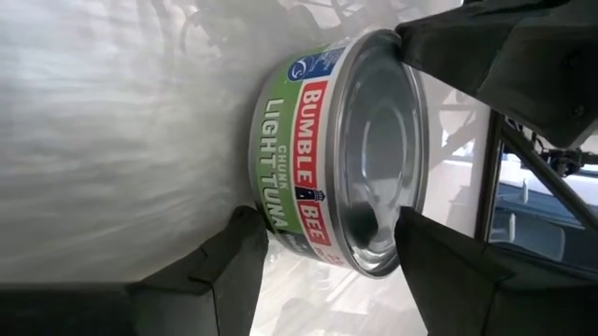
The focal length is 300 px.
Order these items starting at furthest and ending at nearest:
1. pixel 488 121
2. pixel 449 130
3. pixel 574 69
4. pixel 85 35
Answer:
pixel 488 121 → pixel 449 130 → pixel 574 69 → pixel 85 35

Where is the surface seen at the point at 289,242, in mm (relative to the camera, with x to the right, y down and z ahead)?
(-4, 23, 99)

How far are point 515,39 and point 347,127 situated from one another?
8.6 cm

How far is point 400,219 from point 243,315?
0.183 ft

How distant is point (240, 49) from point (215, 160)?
3.5 centimetres

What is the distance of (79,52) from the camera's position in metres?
0.064

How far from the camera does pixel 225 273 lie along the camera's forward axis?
65 millimetres

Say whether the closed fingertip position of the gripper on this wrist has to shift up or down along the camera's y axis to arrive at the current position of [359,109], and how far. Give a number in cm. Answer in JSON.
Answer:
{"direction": "up", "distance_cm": 3.8}

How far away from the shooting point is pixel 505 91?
12.4cm

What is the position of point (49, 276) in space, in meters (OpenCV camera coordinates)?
(-0.054, 0.023, 0.065)

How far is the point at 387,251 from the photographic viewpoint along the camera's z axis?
0.356 ft

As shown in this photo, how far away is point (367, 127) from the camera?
97 millimetres

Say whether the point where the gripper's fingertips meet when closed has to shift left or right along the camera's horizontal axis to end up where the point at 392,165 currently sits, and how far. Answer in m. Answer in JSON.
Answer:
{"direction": "right", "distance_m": 0.024}

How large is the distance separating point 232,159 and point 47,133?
0.047 metres

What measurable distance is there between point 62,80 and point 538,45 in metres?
0.153

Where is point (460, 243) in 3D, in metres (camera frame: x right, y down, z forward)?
(0.039, 0.018, 0.075)

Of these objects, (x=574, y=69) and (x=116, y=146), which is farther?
(x=574, y=69)

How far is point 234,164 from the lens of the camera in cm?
9.7

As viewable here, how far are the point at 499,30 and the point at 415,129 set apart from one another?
0.161 feet

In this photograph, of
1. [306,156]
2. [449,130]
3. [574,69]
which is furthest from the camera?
[449,130]

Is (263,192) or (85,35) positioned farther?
(263,192)

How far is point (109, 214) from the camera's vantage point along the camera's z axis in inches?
2.83

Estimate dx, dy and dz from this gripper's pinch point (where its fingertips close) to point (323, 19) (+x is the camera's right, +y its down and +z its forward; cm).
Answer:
(-0.1, -8.1, 1.3)

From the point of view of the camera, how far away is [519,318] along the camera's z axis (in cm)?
5.2

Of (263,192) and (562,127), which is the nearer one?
(263,192)

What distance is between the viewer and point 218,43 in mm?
88

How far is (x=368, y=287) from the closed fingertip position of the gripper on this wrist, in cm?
9.9
